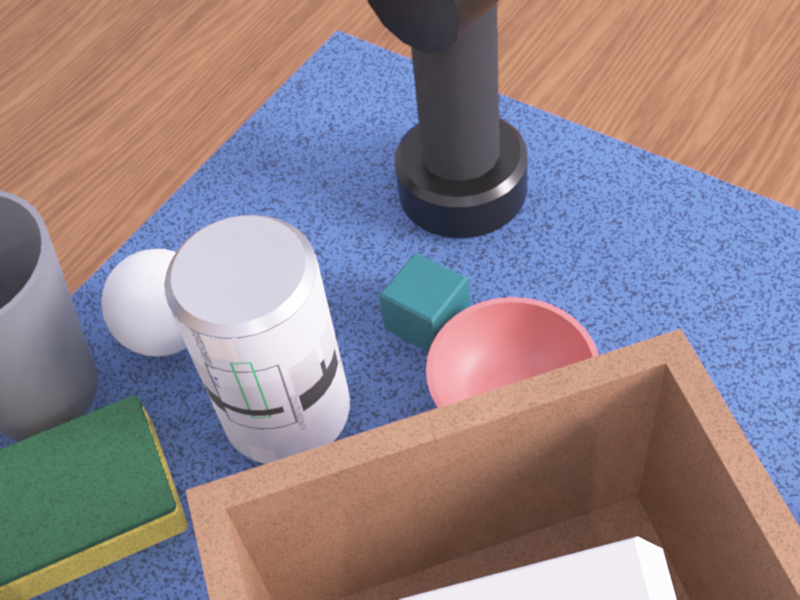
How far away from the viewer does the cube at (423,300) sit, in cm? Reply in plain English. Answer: The cube at (423,300) appears at a camera distance of 54 cm.
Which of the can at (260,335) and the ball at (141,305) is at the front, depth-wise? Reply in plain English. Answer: Of the two, the can at (260,335) and the ball at (141,305), the one nearest the camera is the can.
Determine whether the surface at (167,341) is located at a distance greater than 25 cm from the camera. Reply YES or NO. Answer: YES.
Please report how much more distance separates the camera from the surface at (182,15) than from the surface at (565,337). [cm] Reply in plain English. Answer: The surface at (182,15) sits deeper in the scene than the surface at (565,337), by 126 cm.
